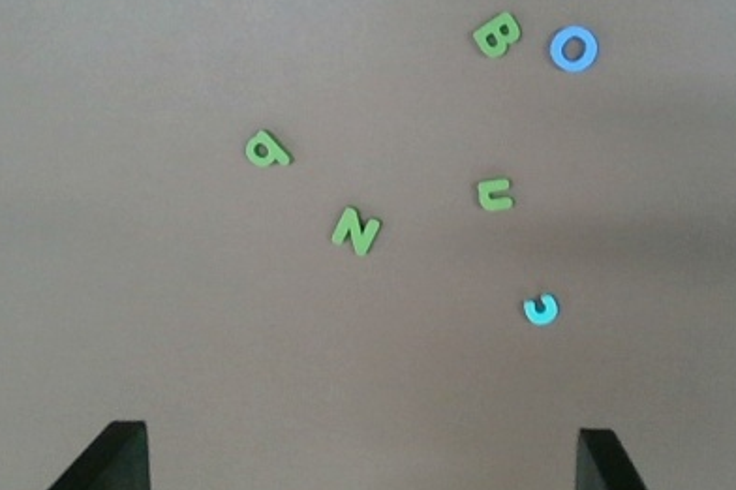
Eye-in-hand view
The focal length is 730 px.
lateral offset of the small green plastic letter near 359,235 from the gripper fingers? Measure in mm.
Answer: 30 millimetres left
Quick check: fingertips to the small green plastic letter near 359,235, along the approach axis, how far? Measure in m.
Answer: 0.411 metres
